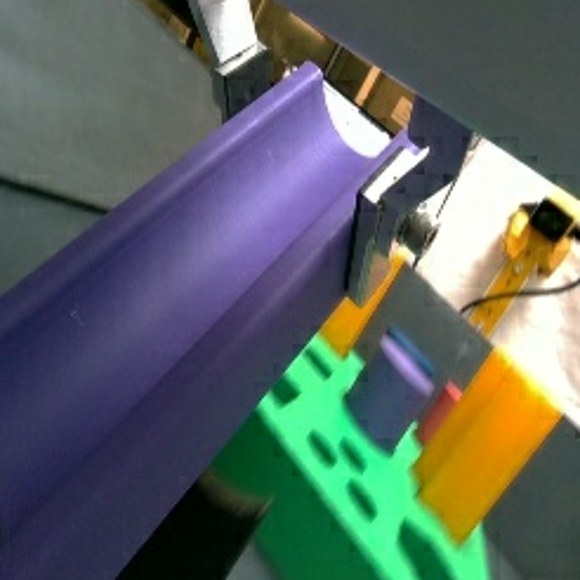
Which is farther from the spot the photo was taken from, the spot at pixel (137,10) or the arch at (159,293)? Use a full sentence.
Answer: Between the spot at pixel (137,10) and the arch at (159,293), the more distant from the lens is the spot at pixel (137,10).
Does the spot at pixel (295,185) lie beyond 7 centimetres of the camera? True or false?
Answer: true
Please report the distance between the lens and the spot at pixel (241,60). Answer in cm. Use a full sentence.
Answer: The camera sees the spot at pixel (241,60) at a depth of 13.2 centimetres.
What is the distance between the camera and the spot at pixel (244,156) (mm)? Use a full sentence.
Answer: The spot at pixel (244,156) has a depth from the camera of 127 millimetres.
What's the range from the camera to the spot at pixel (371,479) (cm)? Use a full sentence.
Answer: The z-distance from the camera to the spot at pixel (371,479) is 24.4 centimetres.
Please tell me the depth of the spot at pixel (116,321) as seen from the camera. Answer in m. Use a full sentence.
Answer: Seen from the camera, the spot at pixel (116,321) lies at a depth of 0.106 metres.
